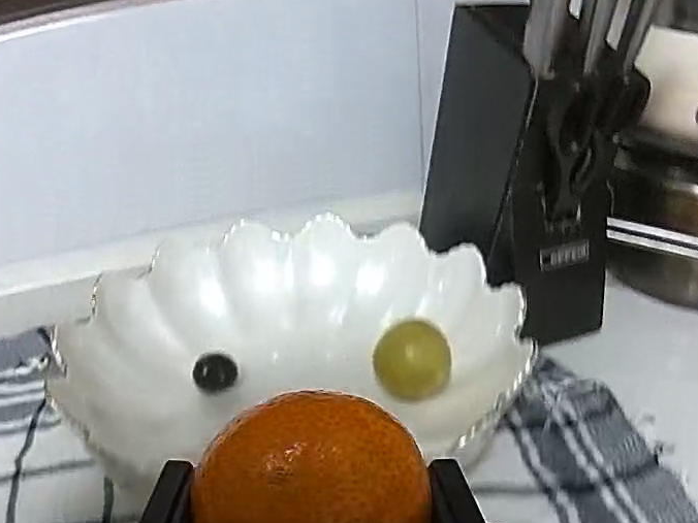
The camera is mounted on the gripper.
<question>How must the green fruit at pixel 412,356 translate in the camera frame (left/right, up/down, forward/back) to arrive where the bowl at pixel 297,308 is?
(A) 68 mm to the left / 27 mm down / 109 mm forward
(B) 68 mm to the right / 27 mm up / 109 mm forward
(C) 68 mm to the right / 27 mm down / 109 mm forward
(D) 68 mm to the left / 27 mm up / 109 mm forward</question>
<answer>D</answer>
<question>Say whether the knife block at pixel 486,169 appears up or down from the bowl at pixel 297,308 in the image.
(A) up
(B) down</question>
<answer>A</answer>
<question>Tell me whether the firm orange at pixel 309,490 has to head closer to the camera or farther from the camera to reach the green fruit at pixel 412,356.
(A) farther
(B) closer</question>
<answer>A</answer>
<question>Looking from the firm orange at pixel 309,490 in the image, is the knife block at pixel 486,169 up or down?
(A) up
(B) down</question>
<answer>A</answer>
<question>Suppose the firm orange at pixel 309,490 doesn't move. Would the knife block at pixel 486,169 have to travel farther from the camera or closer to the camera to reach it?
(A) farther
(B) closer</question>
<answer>B</answer>
